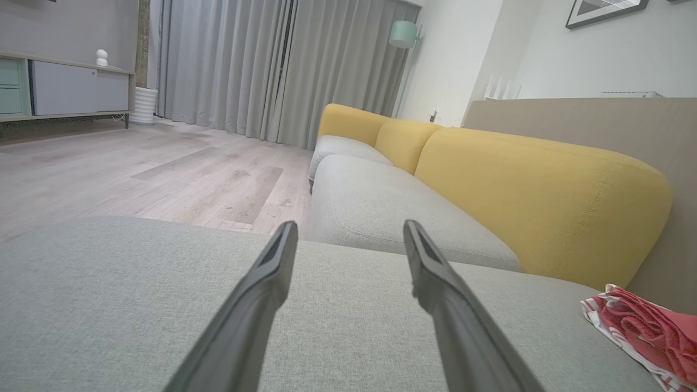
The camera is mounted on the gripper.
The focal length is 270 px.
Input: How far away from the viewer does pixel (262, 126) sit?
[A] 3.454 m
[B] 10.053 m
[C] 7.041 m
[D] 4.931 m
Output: A
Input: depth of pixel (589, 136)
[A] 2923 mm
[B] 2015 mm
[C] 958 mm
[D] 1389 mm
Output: C
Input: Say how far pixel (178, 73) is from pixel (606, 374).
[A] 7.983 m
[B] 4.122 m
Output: B
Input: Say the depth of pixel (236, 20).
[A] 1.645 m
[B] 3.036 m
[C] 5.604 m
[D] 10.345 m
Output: B
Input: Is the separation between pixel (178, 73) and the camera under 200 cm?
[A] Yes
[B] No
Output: B
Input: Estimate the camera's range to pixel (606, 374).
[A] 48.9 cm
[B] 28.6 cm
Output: B
